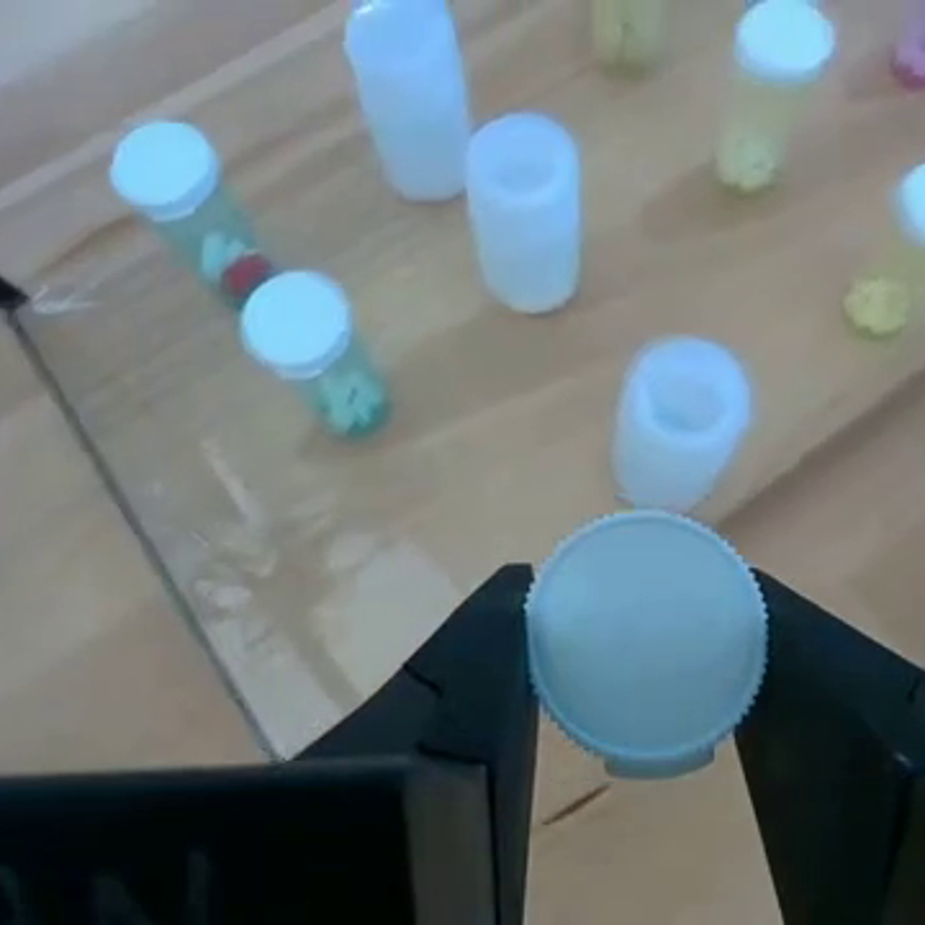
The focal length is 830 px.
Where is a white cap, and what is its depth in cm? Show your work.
Position in the image: (646, 617)
Opposite edges: (646, 512), (646, 777)
Apparent size = 777 − 512 = 265 px
True size ≈ 2.8 cm
Distance from the camera = focal length × true size ÷ apparent size = 830 × 2.8 ÷ 265 = 8.8 cm
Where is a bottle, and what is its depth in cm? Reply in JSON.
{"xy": [304, 345], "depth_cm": 20.7}
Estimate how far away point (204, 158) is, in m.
0.22
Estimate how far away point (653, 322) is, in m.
0.28
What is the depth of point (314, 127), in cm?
35.0
